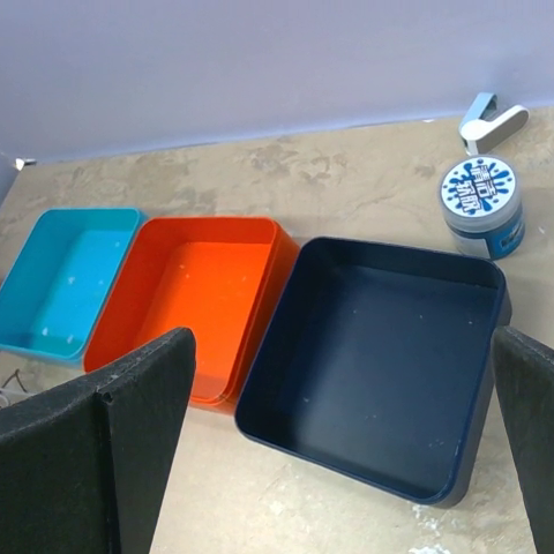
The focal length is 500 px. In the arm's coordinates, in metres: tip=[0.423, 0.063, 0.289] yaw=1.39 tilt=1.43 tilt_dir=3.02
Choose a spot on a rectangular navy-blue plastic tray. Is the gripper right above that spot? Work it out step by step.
Rectangular navy-blue plastic tray: pixel (367, 395)
Where the gripper would land: (485, 477)
Offset right in the picture ≈ -0.089 m
Offset up in the picture ≈ 0.072 m
Picture right, in the arm's axes = (cos(yaw), sin(yaw)) = (cos(1.39), sin(1.39)) = (0.180, 0.984)
Picture up, in the arm's axes = (-sin(yaw), cos(yaw)) = (-0.984, 0.180)
Move = offset right · picture right + offset up · picture up = -0.089 · (0.180, 0.984) + 0.072 · (-0.984, 0.180) = (-0.087, -0.075) m
Goal = tip + move = (0.423, 0.063) + (-0.087, -0.075) = (0.336, -0.012) m
Length of the move = √((-0.087)² + (-0.075)²) = 0.115 m
Lined up (within 0.02 m)? 0.115 ≥ 0.02, so no
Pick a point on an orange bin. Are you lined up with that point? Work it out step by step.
Orange bin: pixel (207, 266)
Where the gripper would land: (485, 477)
Offset right in the picture ≈ -0.275 m
Offset up in the picture ≈ 0.240 m
Picture right, in the arm's axes = (cos(yaw), sin(yaw)) = (cos(1.39), sin(1.39)) = (0.180, 0.984)
Picture up, in the arm's axes = (-sin(yaw), cos(yaw)) = (-0.984, 0.180)
Move = offset right · picture right + offset up · picture up = -0.275 · (0.180, 0.984) + 0.240 · (-0.984, 0.180) = (-0.286, -0.227) m
Goal = tip + move = (0.423, 0.063) + (-0.286, -0.227) = (0.137, -0.164) m
Length of the move = √((-0.286)² + (-0.227)²) = 0.365 m
Lined up (within 0.02 m)? 0.365 ≥ 0.02, so no
